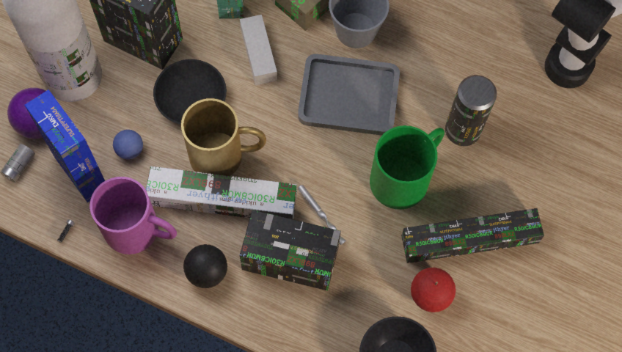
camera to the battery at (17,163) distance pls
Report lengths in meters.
1.46
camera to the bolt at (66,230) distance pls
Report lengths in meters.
1.45
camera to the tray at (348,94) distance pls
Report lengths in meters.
1.53
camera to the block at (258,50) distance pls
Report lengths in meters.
1.53
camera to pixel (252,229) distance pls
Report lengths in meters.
1.38
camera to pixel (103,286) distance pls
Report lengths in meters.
2.11
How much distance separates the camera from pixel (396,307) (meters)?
1.42
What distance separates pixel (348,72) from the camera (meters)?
1.55
